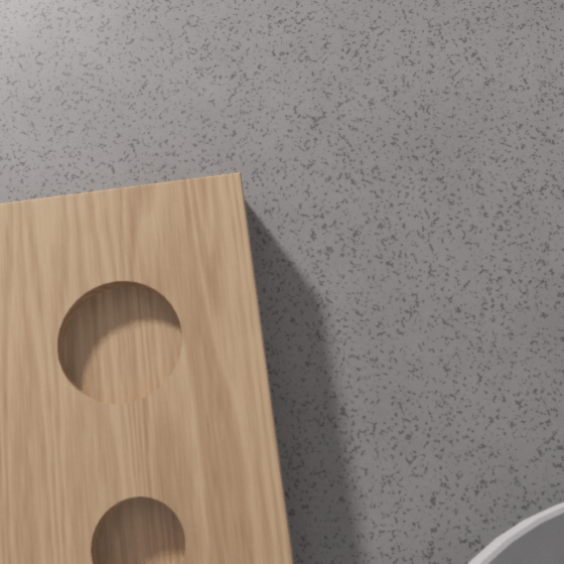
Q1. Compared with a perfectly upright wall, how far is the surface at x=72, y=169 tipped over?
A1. Around 90 degrees.

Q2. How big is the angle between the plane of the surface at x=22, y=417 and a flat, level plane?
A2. Around 0 degrees.

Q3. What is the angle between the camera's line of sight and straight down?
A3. Around 15 degrees.

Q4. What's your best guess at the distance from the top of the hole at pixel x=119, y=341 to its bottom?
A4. Around 0.7 centimeters.

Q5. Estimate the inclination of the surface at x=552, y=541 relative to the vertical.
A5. Around 43 degrees.

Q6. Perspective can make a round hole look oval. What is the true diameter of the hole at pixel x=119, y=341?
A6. Around 4.2 centimeters.

